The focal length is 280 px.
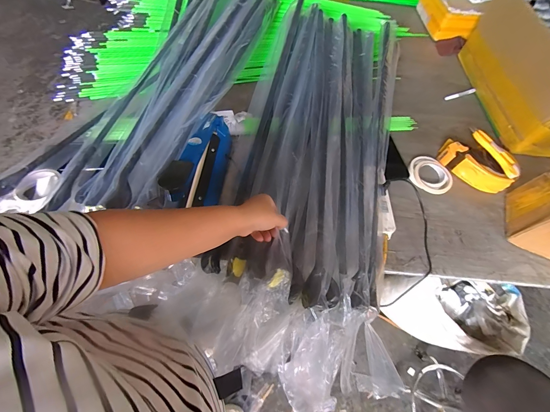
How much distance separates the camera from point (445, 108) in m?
0.828

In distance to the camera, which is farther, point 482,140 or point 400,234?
point 482,140

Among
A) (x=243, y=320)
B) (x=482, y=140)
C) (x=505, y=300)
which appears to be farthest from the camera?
(x=505, y=300)

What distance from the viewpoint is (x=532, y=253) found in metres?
0.613

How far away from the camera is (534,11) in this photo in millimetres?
694

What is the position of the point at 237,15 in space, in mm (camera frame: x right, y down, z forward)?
(-110, -565, 820)

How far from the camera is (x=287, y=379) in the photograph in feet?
3.661

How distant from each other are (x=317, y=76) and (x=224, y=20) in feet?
1.039

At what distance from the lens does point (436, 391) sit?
113.3 centimetres

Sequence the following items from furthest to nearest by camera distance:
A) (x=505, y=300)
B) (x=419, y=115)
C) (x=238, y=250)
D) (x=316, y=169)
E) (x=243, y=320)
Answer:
(x=505, y=300) → (x=419, y=115) → (x=316, y=169) → (x=238, y=250) → (x=243, y=320)

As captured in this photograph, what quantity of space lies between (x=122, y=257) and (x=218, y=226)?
0.123 m

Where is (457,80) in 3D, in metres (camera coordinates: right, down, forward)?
(0.597, -0.413, 0.907)

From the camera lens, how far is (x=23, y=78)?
1926mm

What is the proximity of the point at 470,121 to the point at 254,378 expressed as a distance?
1.179 meters

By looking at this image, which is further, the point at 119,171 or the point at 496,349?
the point at 496,349

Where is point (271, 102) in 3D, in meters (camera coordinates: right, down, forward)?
(-0.008, -0.268, 0.718)

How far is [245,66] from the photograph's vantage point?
776 mm

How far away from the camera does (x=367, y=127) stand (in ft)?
2.322

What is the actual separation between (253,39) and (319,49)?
19.6 cm

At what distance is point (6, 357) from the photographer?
145 mm

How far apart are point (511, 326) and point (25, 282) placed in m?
1.235

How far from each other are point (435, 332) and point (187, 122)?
3.998ft

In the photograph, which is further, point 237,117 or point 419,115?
point 419,115
